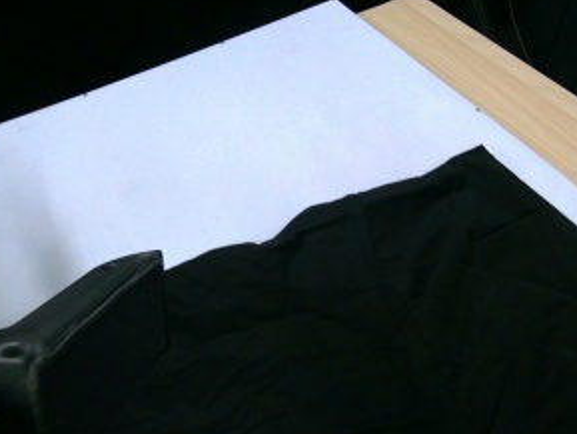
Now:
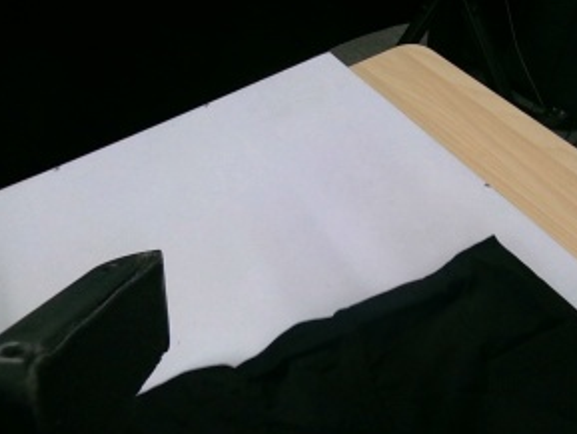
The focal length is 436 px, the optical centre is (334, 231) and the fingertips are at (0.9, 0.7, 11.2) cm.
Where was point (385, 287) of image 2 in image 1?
[387, 180]
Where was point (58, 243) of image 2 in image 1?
[91, 155]
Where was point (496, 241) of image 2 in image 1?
[484, 149]
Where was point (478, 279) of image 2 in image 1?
[467, 177]
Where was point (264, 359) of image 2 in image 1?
[281, 235]
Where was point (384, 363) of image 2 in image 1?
[385, 238]
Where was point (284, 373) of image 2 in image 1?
[299, 244]
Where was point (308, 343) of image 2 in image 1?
[320, 219]
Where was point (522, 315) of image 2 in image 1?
[504, 205]
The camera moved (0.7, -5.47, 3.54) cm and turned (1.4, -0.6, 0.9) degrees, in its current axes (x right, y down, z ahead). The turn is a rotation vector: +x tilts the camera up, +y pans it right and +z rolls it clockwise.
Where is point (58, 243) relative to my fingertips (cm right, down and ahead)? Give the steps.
Match in image 1: (91, 155)
Lens distortion: small
Without the rotation = (91, 155) rotated by (-1.4, 0.6, -0.9) degrees = (97, 170)
Parallax in y = 170 − 243 = -73 px
Pixels from centre = 170 − 231 = -61 px
Depth = (focal length × move down − pixels from centre × move ahead) / parallax = (436 × (-5.47) − (-61) × 3.54) / (-73) = (-2384.92 − (-215.94)) / (-73) = -2168.98 / (-73) = 29.7 cm
Right of the camera ≈ -19.0 cm
Down from the camera ≈ 0.8 cm
From the fingertips = (right, down, depth) − fingertips = (-19.0, 0.8, 29.7) − (0.9, 0.7, 11.2) = (-19.9, 0.1, 18.5) cm
Between the fingers? no
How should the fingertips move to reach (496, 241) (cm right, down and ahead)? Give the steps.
Match in image 1: (484, 149)
Lens distortion: small
Without the rotation = (484, 149) rotated by (-1.4, 0.6, -0.9) degrees = (487, 157)
Parallax in y = 157 − 241 = -84 px
Pixels from centre = 157 − 231 = -74 px
Depth = (focal length × move down − pixels from centre × move ahead) / parallax = (436 × (-5.47) − (-74) × 3.54) / (-84) = (-2384.92 − (-261.96)) / (-84) = -2122.96 / (-84) = 25.3 cm
Right of the camera = (x − centre x) × depth / focal length = (496 − 334) × 25.3 / 436 = 9.4 cm
Down from the camera = (y − centre y) × depth / focal length = (241 − 231) × 25.3 / 436 = 0.6 cm
From the fingertips = (right, down, depth) − fingertips = (9.4, 0.6, 25.3) − (0.9, 0.7, 11.2) = (8.5, -0.1, 14.1) cm
Between the fingers? no
